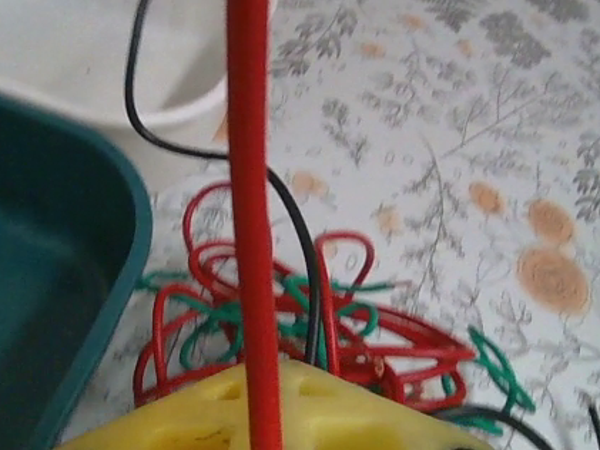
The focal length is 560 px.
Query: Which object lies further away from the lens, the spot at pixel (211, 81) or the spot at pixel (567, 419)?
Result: The spot at pixel (211, 81).
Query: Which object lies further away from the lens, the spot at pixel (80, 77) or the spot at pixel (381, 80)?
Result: The spot at pixel (381, 80).
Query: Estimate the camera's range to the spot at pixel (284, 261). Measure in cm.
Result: 26.3 centimetres.
